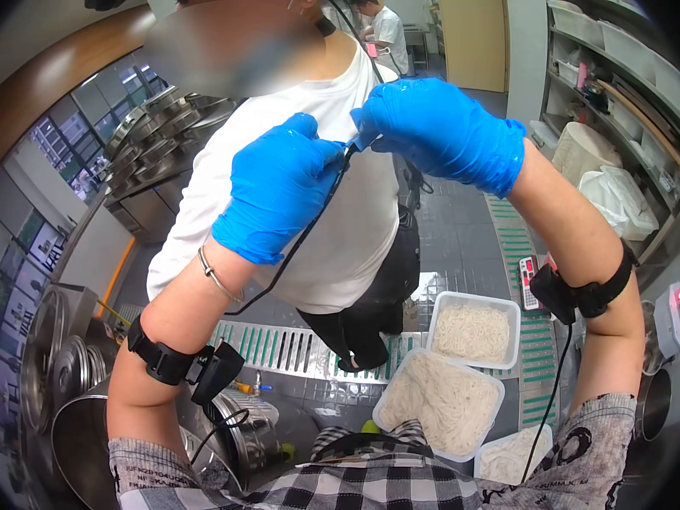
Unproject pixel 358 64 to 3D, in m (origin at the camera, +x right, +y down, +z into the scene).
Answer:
(0.028, -0.248, 0.276)

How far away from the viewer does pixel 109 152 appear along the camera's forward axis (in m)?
1.19

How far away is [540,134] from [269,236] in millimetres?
2236

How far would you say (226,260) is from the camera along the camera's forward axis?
0.584ft

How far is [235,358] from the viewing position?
220 mm

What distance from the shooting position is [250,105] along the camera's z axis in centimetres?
23.6

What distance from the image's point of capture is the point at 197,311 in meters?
0.17

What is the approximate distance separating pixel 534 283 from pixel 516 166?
14.2cm

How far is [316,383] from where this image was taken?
1322 mm

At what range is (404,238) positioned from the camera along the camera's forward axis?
0.52 m

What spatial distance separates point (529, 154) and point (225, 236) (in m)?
0.23

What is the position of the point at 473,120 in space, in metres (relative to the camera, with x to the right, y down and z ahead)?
(0.088, -0.087, 0.138)

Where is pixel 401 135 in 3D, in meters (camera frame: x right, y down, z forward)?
(0.041, -0.078, 0.155)

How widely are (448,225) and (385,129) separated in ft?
5.82

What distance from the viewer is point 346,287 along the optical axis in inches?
18.61

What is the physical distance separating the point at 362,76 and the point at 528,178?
0.24 metres

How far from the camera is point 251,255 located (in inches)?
7.11
